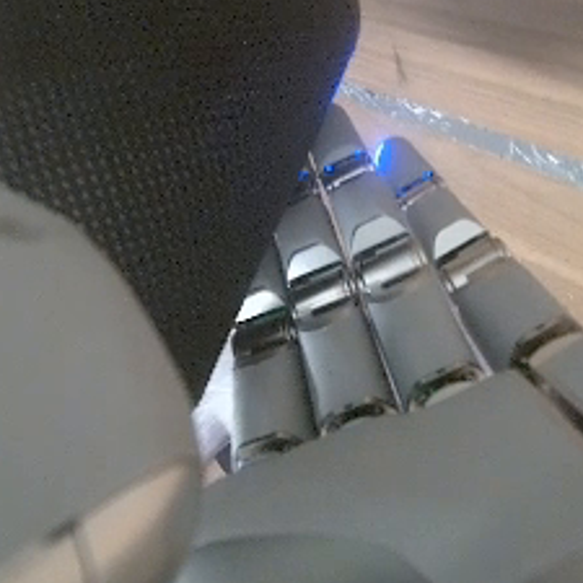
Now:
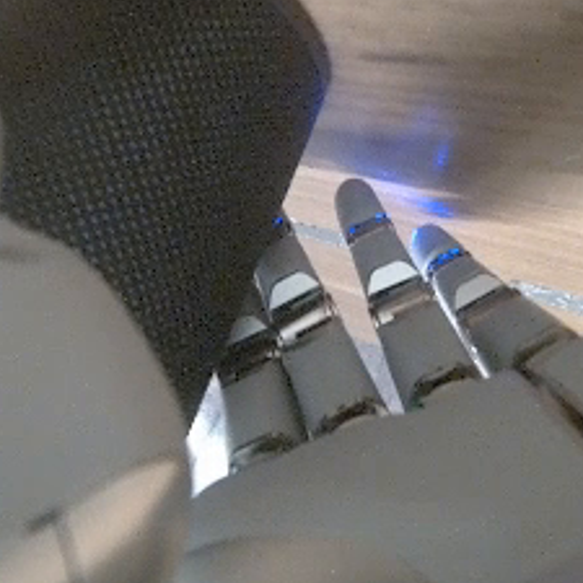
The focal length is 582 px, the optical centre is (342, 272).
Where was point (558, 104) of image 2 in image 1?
out of view
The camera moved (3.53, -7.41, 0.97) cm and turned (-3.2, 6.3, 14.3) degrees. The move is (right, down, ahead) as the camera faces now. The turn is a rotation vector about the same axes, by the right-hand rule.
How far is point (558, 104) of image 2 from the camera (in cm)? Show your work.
Same point in image 1: out of view, so can't triangulate
Depth by eye ≈ 12.8 cm
